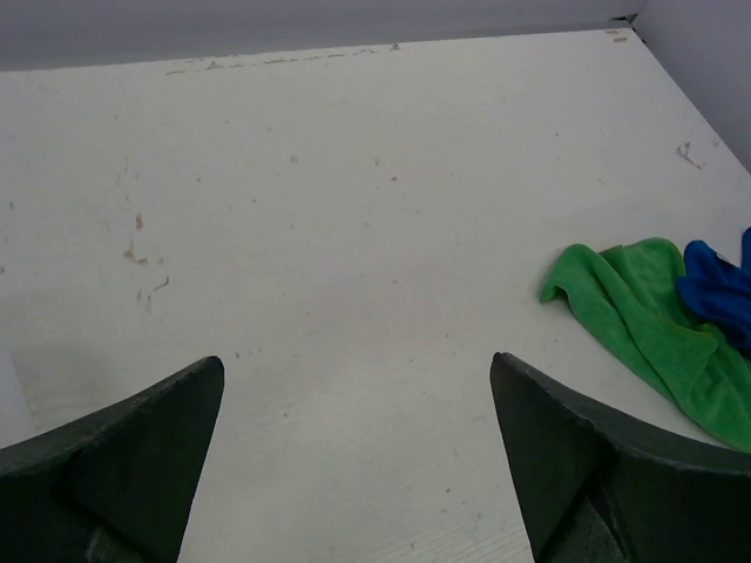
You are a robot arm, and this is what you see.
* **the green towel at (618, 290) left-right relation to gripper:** right
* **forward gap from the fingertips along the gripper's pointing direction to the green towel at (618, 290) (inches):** 9
